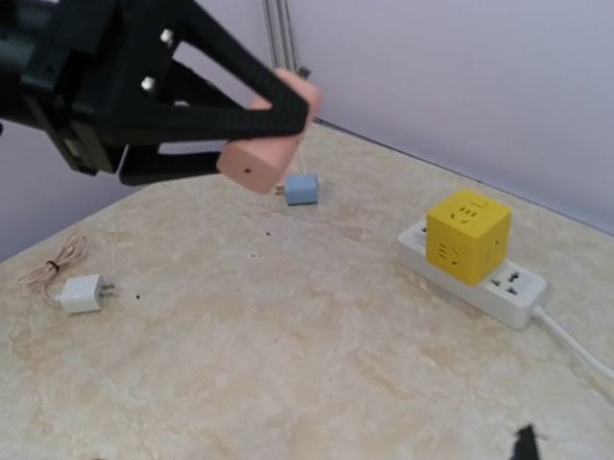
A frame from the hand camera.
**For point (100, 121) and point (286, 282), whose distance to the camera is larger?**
Point (286, 282)

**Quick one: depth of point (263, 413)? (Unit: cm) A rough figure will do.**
40 cm

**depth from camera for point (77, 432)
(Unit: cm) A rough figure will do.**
40 cm

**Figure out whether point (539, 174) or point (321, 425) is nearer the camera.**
Point (321, 425)

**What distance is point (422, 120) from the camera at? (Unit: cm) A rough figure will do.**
71 cm

